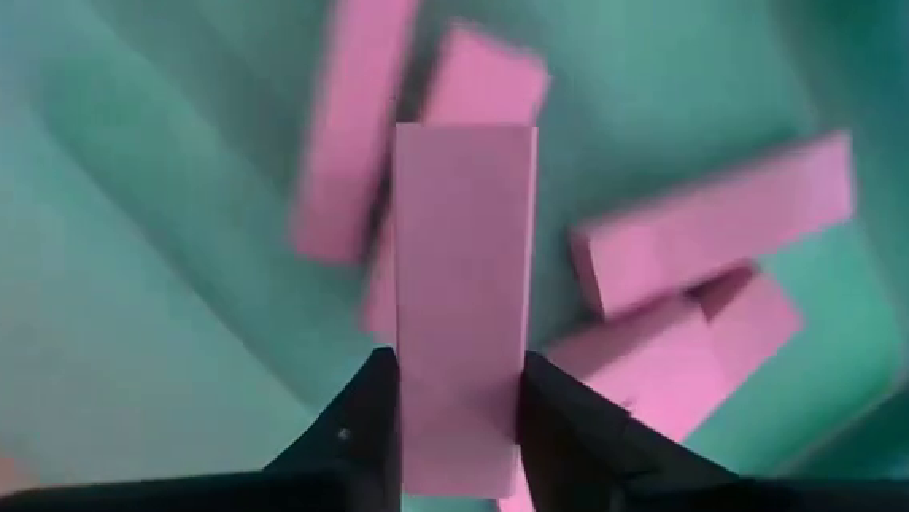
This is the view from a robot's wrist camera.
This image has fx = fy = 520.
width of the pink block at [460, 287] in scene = 23 millimetres
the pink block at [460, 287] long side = 69 millimetres
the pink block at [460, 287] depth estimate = 91 millimetres
